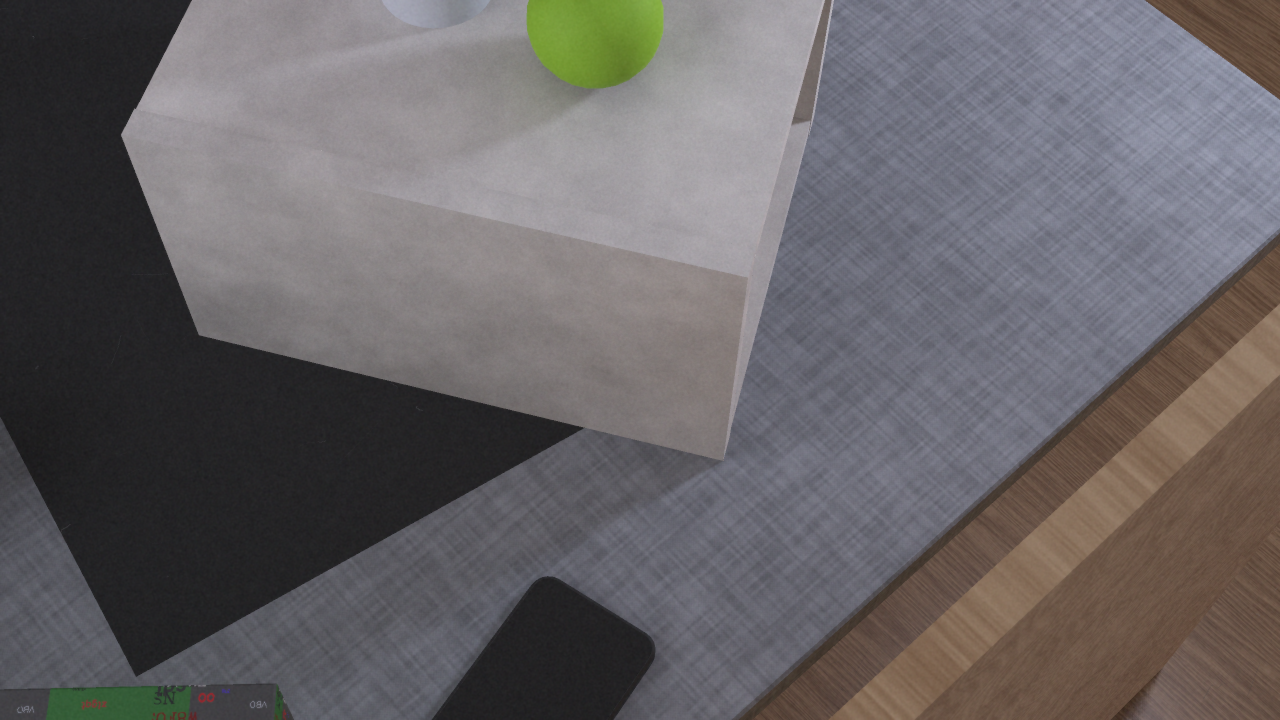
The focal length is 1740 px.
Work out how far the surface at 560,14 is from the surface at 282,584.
34.1 cm
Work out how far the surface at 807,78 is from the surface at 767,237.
10.0 cm
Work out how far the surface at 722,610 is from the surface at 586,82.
29.1 cm
